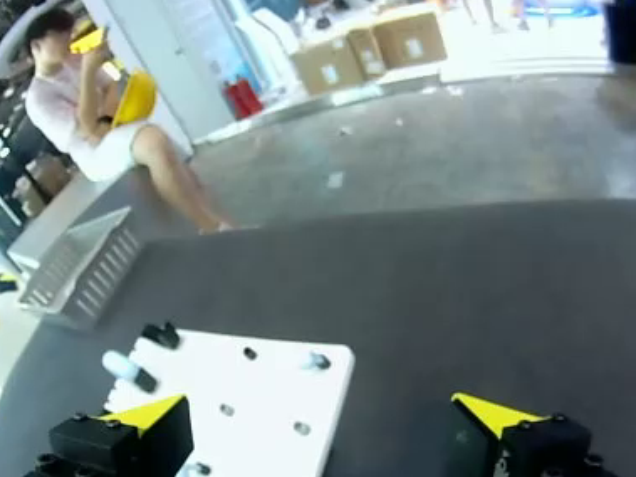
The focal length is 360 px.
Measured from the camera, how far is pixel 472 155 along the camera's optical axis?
1664mm

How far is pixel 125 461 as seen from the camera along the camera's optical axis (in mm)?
61

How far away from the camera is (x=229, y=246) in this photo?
0.500 m

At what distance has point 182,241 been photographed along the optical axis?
578 mm

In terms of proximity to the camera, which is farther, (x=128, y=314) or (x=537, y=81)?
(x=537, y=81)

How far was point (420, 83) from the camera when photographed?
253.7cm

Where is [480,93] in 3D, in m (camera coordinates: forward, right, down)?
(2.152, 1.108, -1.044)

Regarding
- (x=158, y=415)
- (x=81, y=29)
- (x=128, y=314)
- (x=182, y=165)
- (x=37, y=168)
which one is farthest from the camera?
(x=37, y=168)

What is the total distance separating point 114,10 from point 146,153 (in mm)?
2567

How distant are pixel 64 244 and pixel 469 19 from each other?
3.944 meters

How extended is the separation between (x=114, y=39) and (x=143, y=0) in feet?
1.533

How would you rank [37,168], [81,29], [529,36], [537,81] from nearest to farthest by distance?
[537,81] < [529,36] < [81,29] < [37,168]

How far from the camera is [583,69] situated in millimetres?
1841

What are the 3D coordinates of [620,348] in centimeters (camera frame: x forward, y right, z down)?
(18.6, 22.7, 7.6)

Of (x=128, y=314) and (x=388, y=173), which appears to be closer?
(x=128, y=314)

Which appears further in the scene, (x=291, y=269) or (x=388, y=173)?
(x=388, y=173)

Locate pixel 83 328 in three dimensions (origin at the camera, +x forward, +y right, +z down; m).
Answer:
(0.505, -0.410, 0.142)

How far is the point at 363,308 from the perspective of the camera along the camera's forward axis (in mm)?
325

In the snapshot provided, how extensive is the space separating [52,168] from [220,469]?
4.678 m

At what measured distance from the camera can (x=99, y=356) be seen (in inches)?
17.28

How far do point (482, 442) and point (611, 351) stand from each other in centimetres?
20.2

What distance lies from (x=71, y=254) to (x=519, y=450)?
0.965 meters

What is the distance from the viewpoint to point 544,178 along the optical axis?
1.334 meters
